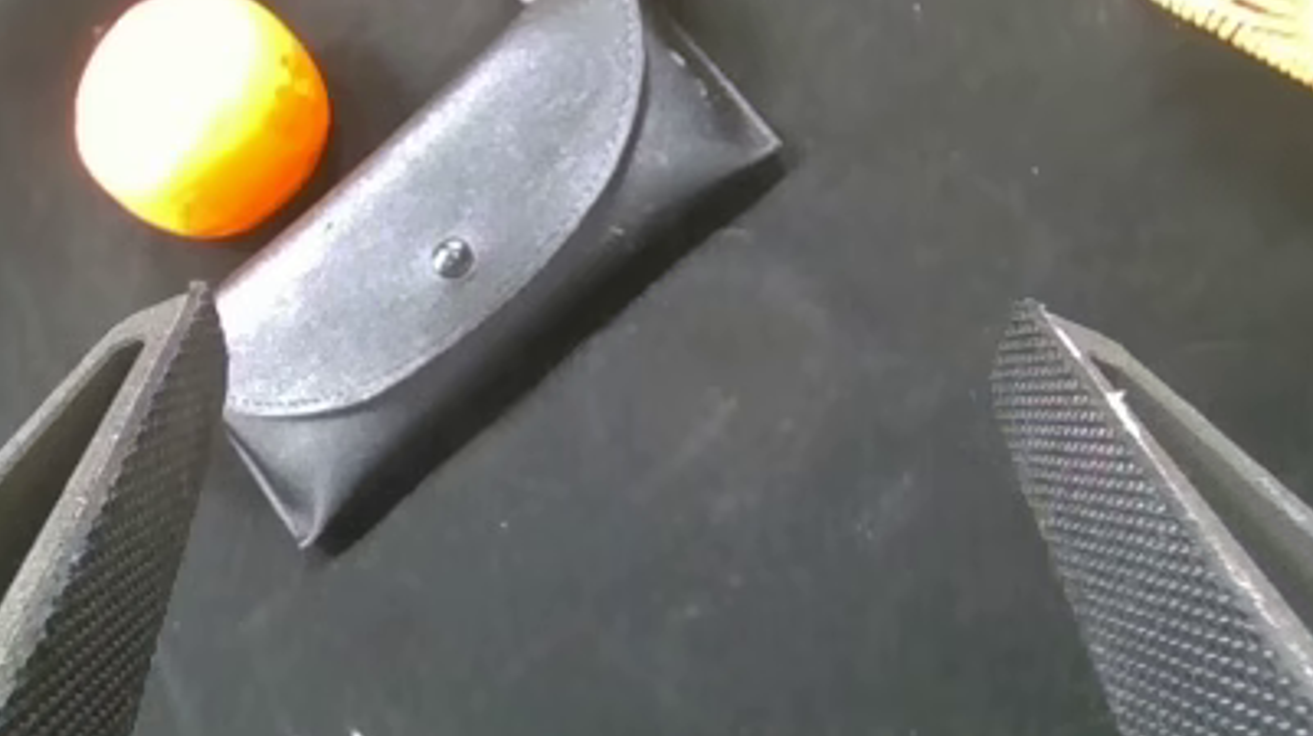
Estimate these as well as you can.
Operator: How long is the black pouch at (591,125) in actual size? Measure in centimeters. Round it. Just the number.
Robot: 16
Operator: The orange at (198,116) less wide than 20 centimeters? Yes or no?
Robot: Yes.
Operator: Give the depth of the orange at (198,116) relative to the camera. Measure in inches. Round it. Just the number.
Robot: 12
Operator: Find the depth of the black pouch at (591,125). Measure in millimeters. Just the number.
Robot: 260
